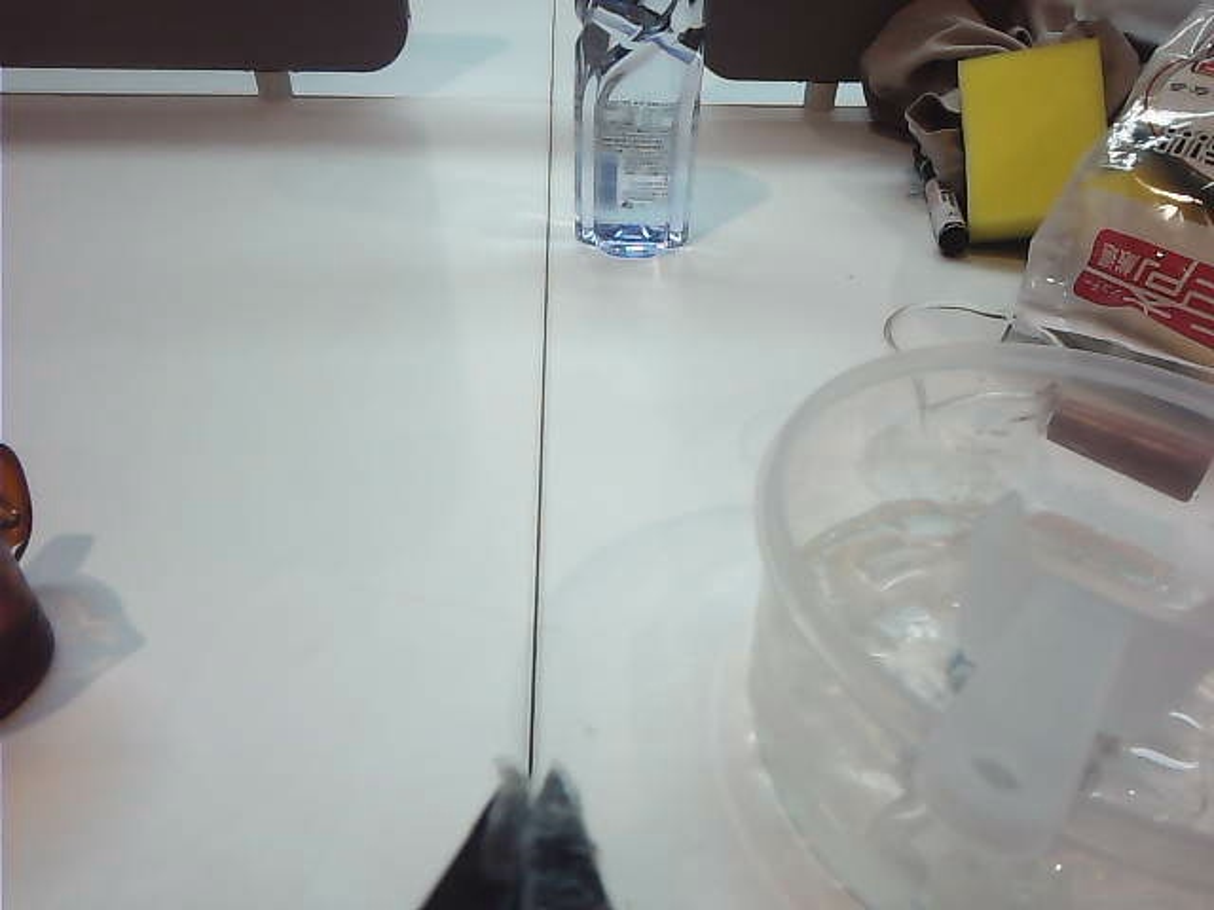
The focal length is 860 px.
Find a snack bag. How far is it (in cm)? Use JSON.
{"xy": [1120, 279], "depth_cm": 34.6}
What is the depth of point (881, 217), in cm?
50.3
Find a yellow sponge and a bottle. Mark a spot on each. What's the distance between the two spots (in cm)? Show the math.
Yellow sponge: pixel (1030, 103), depth ≈ 45.3 cm
Bottle: pixel (638, 52), depth ≈ 39.0 cm
Difference across the image ≈ 20.7 cm
Depth difference = 45.3 − 39.0 = 6.3 cm
Distance = √(difference across the image² + depth difference²) = √(20.7² + 6.3²) = 21.6 cm
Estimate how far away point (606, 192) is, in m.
0.441
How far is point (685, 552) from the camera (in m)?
0.283
